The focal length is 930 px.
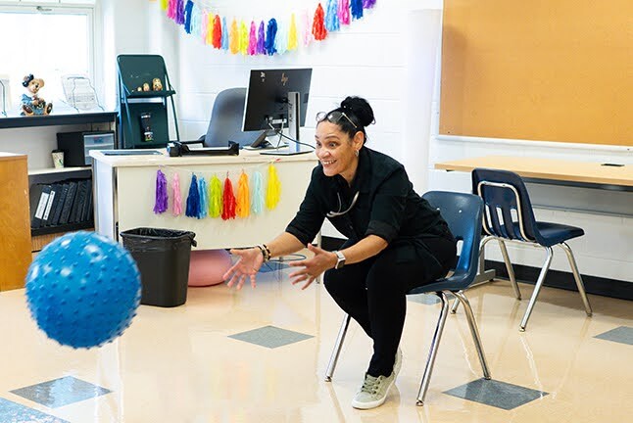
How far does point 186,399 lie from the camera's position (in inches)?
138

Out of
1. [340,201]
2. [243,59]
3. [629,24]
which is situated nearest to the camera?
[340,201]

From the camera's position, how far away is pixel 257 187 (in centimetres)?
533

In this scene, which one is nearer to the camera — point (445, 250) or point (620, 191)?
point (445, 250)

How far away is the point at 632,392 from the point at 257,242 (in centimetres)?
245

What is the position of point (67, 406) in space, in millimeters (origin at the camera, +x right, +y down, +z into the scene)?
(-908, 712, 3391)

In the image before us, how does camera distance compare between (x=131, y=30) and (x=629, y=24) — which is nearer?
(x=629, y=24)

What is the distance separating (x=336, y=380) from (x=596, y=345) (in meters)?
1.34

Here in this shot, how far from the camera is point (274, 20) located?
21.9 ft

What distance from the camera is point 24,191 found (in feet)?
17.3

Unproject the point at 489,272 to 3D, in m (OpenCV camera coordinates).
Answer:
(1.03, 0.36, 5.55)

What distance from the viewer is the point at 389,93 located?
6074 millimetres

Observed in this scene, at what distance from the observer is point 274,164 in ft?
17.6

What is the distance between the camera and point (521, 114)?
5.46 metres

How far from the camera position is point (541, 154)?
542 centimetres

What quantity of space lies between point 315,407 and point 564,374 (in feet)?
3.69

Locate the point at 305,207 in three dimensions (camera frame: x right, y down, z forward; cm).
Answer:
(-4, -2, 348)

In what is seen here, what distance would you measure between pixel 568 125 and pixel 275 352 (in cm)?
229

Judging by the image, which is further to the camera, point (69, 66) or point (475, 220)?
point (69, 66)

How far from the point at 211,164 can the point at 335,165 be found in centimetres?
196

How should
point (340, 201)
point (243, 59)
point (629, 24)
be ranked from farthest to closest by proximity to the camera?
point (243, 59) → point (629, 24) → point (340, 201)

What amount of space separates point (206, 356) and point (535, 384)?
1392 millimetres

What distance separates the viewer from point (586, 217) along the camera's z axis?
5320 mm
